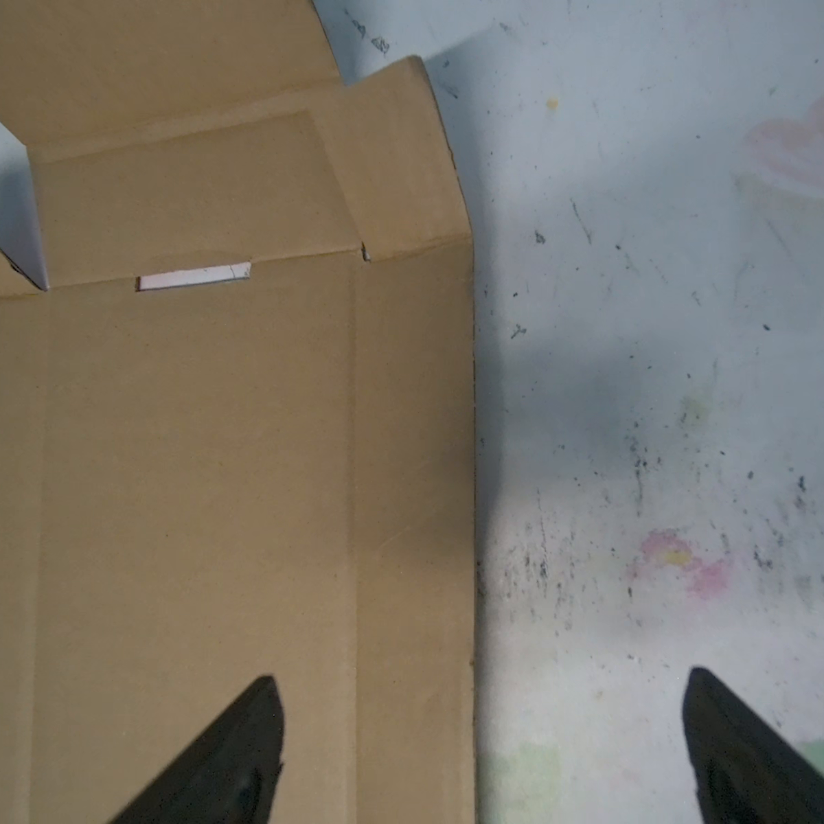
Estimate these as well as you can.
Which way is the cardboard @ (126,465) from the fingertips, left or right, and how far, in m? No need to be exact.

Around 0.15 m left.

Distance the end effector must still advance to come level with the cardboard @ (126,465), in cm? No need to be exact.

Around 11 cm forward.

